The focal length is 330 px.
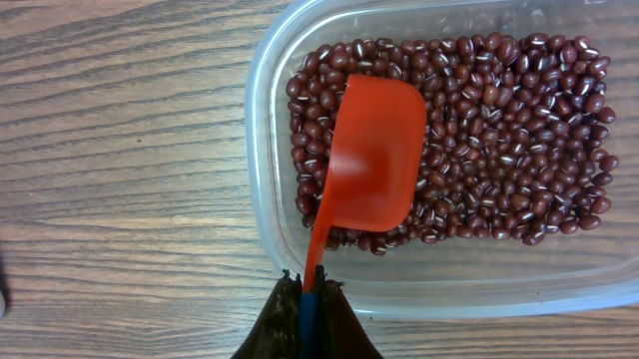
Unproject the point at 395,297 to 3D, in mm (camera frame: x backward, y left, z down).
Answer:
(-189, -46, 70)

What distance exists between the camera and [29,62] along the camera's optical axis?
0.584 ft

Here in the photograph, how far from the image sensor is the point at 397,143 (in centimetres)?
12.1

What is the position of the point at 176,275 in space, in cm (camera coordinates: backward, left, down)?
(-19.7, 8.6, 6.0)

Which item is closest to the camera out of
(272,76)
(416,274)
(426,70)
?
(426,70)

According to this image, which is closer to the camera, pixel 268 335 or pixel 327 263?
pixel 268 335

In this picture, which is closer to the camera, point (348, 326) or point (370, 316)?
point (348, 326)

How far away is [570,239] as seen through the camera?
0.605 ft

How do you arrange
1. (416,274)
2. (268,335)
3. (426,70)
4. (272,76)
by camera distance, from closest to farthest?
(268,335), (426,70), (272,76), (416,274)

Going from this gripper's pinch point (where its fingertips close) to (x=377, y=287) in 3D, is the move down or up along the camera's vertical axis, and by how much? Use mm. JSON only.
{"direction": "down", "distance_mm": 30}

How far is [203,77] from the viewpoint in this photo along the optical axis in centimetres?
17.6

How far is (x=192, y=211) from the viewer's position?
0.190 meters

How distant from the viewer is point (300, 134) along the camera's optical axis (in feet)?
0.483

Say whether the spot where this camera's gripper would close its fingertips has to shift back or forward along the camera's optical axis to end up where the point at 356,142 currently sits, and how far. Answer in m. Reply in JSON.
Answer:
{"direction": "forward", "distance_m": 0.026}

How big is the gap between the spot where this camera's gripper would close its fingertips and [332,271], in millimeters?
101

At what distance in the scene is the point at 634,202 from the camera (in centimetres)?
18.0

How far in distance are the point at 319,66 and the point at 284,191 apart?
0.072 m

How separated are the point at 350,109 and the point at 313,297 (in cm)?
7.1

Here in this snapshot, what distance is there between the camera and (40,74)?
179 millimetres

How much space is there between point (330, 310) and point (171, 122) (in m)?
0.151

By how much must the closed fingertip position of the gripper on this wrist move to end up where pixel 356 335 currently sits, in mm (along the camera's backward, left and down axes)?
(33, -8, -5)

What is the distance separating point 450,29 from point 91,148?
0.209 meters

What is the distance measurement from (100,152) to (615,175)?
0.953 feet

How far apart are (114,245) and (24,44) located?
12.2 cm

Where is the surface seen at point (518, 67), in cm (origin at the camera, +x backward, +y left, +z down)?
(-14.1, -8.9, -4.9)

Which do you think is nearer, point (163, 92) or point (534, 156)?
point (534, 156)

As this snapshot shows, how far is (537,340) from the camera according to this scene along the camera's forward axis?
7.72 inches
